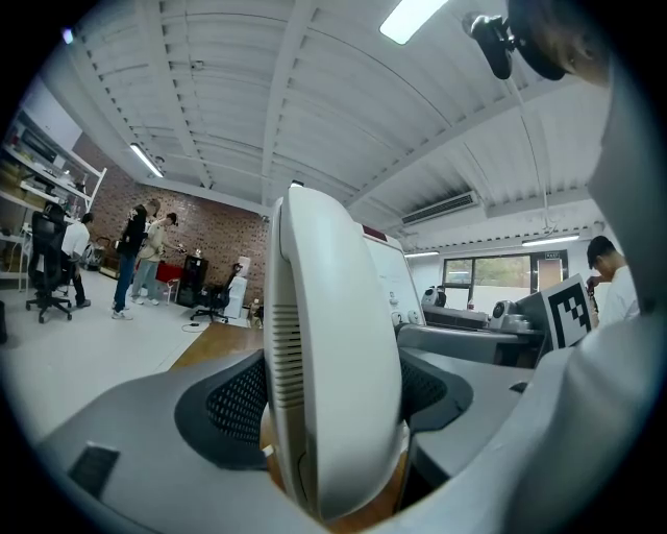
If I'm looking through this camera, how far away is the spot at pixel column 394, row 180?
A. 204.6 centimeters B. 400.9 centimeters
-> A.
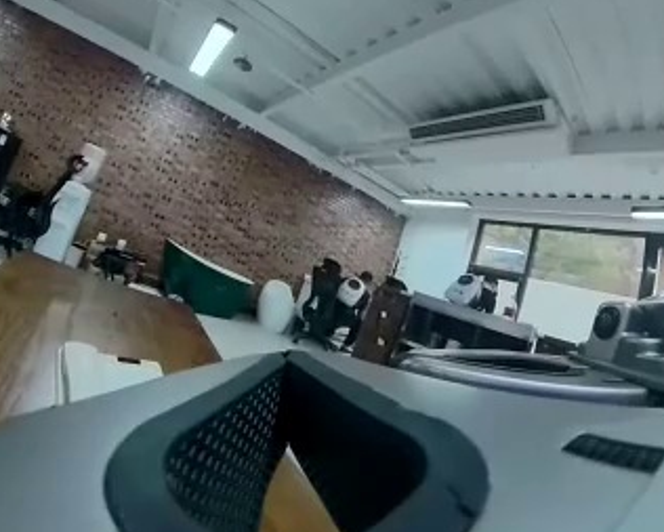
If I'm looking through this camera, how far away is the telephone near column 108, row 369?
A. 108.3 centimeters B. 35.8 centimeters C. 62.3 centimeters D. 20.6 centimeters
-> B.
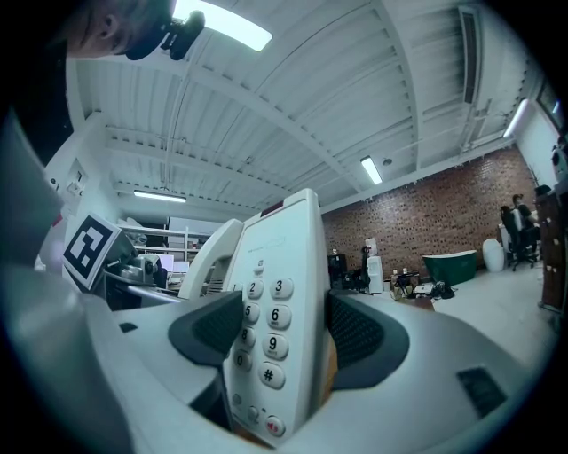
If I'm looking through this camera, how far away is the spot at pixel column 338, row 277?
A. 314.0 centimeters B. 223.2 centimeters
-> A.
